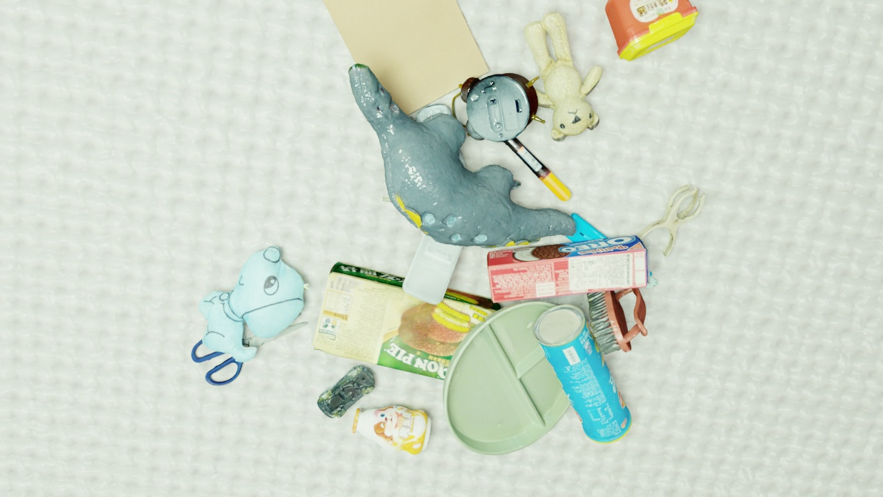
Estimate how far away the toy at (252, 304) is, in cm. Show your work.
Edges: (205, 347), (293, 268)
Physical span across the line of sight ≈ 16.1 cm
Span in the image = √((293 − 205)² + (347 − 268)²) = 118 px
Focal length ≈ 630 px
Distance from the camera = focal length × physical span / span in the image = 630 × 16.1 / 118 = 86.0 cm
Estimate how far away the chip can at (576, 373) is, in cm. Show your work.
Edges: (551, 307), (618, 440)
Physical span across the line of sight ≈ 19.9 cm
Span in the image = √((618 − 551)² + (440 − 307)²) = 149 px
Distance from the camera = focal length × physical span / span in the image = 630 × 19.9 / 149 = 84.1 cm
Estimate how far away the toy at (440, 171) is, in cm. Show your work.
Edges: (350, 67), (541, 237)
Physical span across the line of sight ≈ 31.7 cm
Span in the image = √((541 − 350)² + (237 − 67)²) = 256 px
Distance from the camera = focal length × physical span / span in the image = 630 × 31.7 / 256 = 78.0 cm
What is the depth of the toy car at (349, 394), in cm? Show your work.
Edges: (322, 412), (372, 370)
Physical span across the line of sight ≈ 9.2 cm
Span in the image = √((372 − 322)² + (412 − 370)²) = 65 px
Distance from the camera = focal length × physical span / span in the image = 630 × 9.2 / 65 = 89.2 cm
